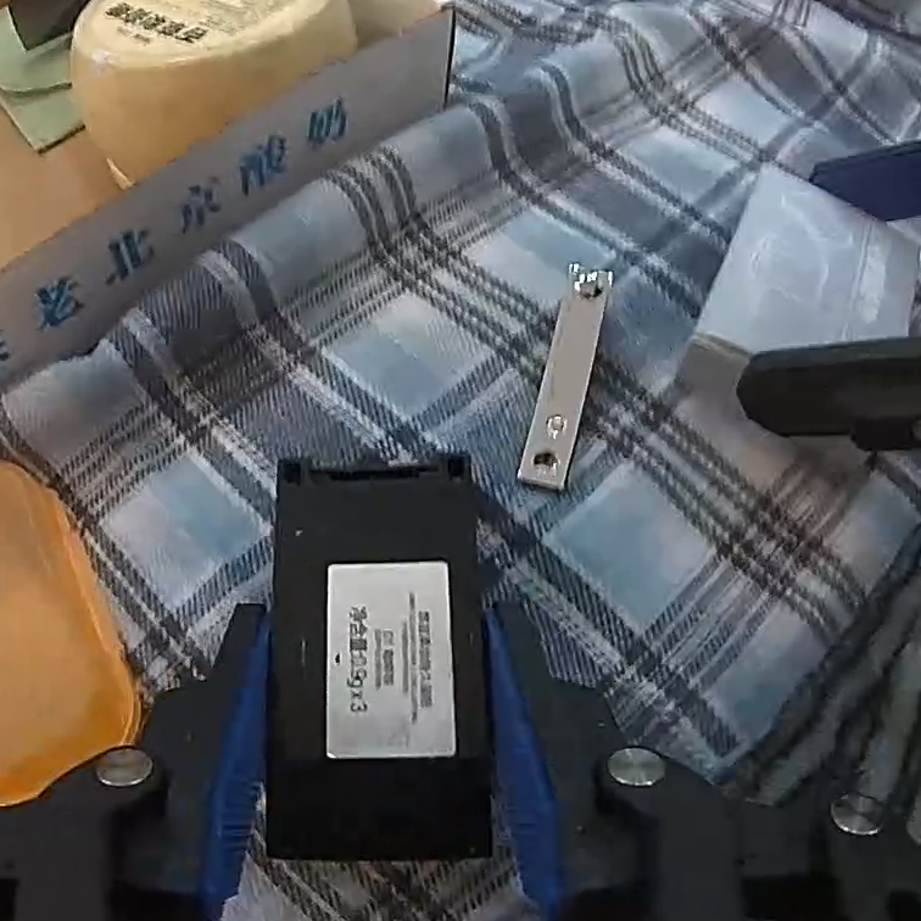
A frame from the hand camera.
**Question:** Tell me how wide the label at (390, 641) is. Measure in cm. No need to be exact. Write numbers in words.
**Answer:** two centimetres

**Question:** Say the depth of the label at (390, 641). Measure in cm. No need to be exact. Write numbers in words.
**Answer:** eleven centimetres

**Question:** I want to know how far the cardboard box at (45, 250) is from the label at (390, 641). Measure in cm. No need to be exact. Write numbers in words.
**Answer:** ten centimetres

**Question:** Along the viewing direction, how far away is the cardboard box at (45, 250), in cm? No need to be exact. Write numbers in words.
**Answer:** thirteen centimetres

